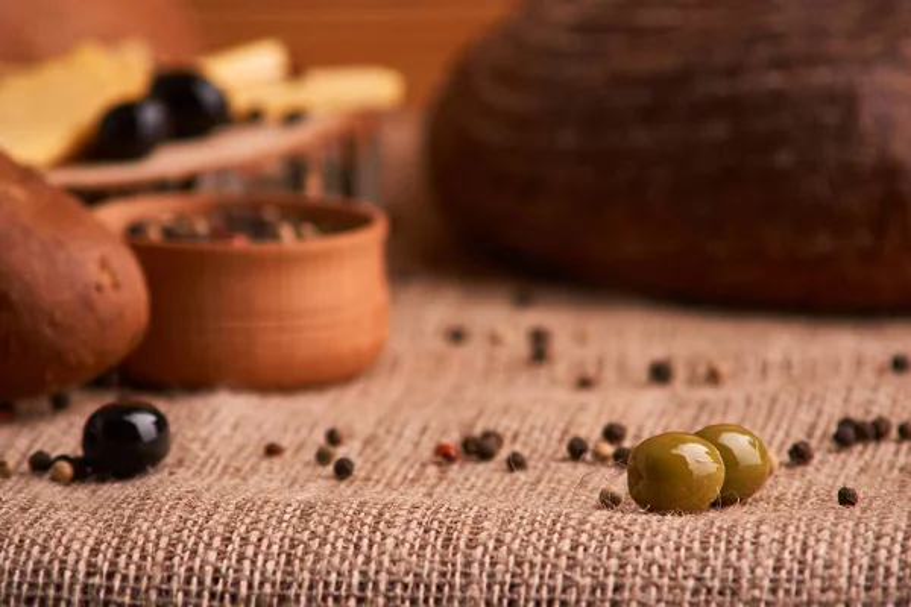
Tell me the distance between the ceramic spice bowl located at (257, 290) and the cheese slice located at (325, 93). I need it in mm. I get 168mm.
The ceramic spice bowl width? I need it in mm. I'd say 57mm.
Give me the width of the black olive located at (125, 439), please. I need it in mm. Best guess: 19mm.
